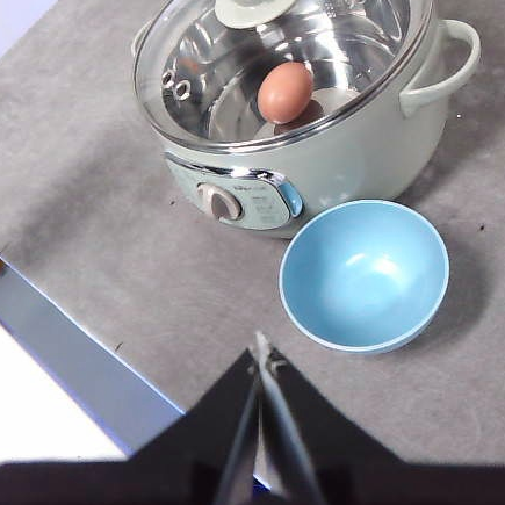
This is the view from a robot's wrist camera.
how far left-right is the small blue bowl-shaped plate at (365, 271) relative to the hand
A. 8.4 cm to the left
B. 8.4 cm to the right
B
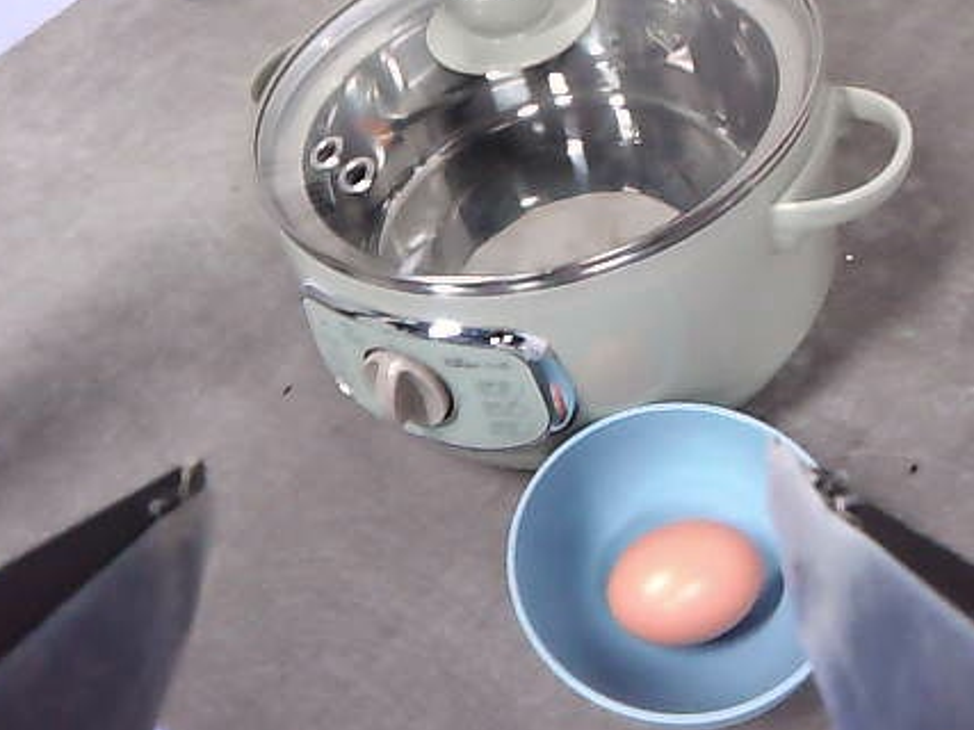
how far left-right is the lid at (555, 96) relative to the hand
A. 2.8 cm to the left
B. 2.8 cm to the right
B
